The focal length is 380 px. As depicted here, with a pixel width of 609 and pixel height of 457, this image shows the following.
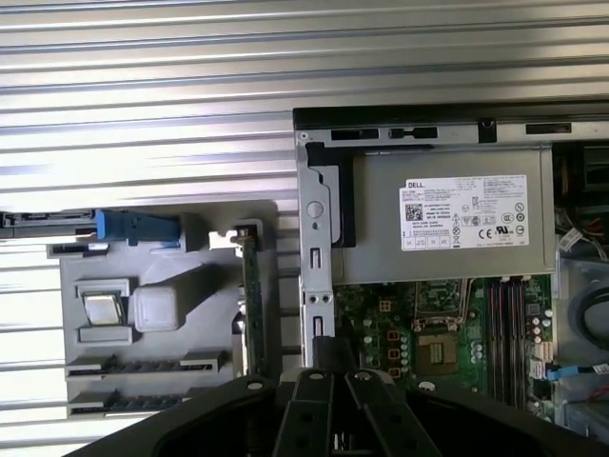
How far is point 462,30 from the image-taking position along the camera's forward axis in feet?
1.228

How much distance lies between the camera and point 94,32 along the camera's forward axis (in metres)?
0.375

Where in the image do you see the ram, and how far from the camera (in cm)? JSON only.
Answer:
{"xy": [252, 295], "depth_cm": 31.6}

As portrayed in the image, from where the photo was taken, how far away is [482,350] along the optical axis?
36.9cm

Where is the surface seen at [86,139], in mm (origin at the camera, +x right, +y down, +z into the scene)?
(-221, -94, 377)

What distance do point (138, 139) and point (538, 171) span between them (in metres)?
0.349

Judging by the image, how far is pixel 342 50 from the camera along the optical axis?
1.233ft

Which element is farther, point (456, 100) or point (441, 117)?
point (456, 100)

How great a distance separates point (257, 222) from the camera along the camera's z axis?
339 millimetres

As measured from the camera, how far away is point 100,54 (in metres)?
0.375

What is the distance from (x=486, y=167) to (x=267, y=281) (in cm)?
22.9

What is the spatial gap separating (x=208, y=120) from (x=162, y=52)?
8.3 cm

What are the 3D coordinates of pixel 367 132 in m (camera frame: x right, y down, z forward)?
(0.035, -0.056, 0.212)

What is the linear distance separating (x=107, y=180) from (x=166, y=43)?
151 mm

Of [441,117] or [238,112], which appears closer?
[441,117]

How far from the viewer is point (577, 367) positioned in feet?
1.177

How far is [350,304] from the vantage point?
0.366m

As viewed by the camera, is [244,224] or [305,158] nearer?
[305,158]
